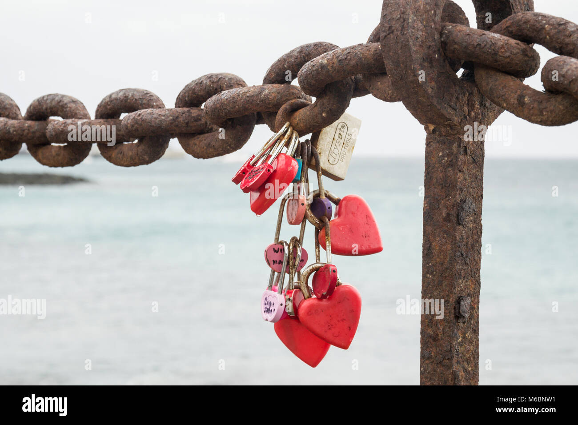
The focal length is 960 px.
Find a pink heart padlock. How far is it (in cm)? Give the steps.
Location: (275, 294)
Edge pixels: (269, 321), (285, 242)
Size in pixels = sqrt((285 - 269)^2 + (321 - 242)^2) = 81 px
True size: about 7.5 cm
Distance from the camera = focal length * true size / size in pixels = 960 * 7.5 / 81 = 88.9 cm
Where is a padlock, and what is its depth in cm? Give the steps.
Location: (275, 180)
Edge pixels: (255, 213), (298, 134)
Size in pixels = sqrt((298 - 255)^2 + (213 - 134)^2) = 90 px
True size: about 8.0 cm
Distance from the camera = focal length * true size / size in pixels = 960 * 8.0 / 90 = 85.3 cm
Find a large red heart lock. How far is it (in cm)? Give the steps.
Location: (331, 312)
Edge pixels: (302, 274), (352, 340)
Size in pixels = sqrt((352 - 302)^2 + (340 - 274)^2) = 83 px
True size: about 7.6 cm
Distance from the camera = focal length * true size / size in pixels = 960 * 7.6 / 83 = 87.9 cm
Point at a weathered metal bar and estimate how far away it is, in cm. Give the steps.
Location: (451, 257)
Edge pixels: (449, 384), (454, 127)
Size in pixels = sqrt((454 - 449)^2 + (384 - 127)^2) = 257 px
True size: about 23.0 cm
Distance from the camera = focal length * true size / size in pixels = 960 * 23.0 / 257 = 85.9 cm
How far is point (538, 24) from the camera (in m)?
0.777
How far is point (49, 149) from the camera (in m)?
1.162
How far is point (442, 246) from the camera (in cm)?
85.8
